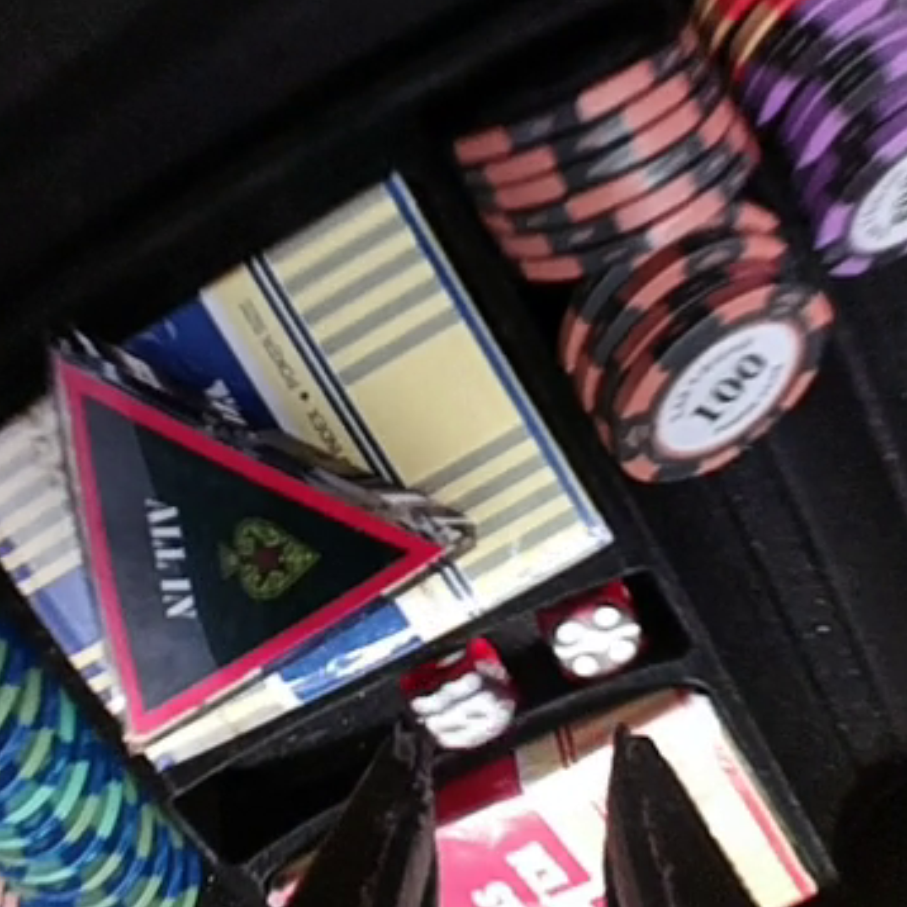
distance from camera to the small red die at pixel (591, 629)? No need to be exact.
The small red die at pixel (591, 629) sits about 0.14 meters away.

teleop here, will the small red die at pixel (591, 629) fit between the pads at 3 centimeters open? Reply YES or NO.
YES

